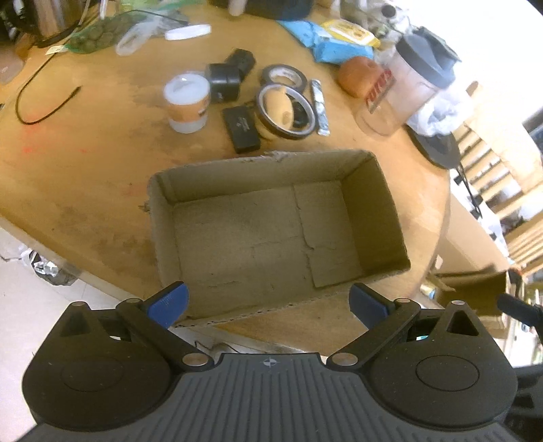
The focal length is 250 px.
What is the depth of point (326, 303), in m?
0.276
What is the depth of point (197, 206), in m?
0.271
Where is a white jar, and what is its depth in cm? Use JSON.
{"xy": [186, 101], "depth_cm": 24.8}
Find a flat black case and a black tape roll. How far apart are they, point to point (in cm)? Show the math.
Flat black case: pixel (241, 129), depth ≈ 30.0 cm
Black tape roll: pixel (283, 77), depth ≈ 36.6 cm
Offset across the image ≈ 13.9 cm
Depth offset = 36.6 - 30.0 = 6.6 cm
Total distance = √(offset across the image² + depth offset²) = √(13.9² + 6.6²) = 15.4 cm
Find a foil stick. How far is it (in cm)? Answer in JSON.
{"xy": [321, 107], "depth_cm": 35.0}
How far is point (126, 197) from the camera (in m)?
0.262
